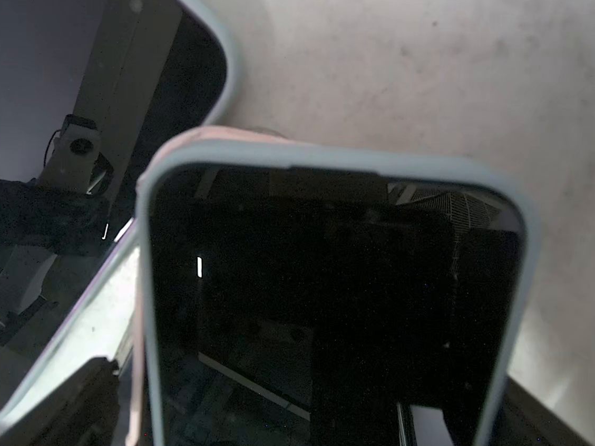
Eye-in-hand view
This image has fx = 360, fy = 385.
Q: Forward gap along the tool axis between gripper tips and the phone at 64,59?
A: Roughly 3.1 cm
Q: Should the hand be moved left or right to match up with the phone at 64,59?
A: Left
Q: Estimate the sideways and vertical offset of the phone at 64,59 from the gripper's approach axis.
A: 5.7 cm left, 7.1 cm up
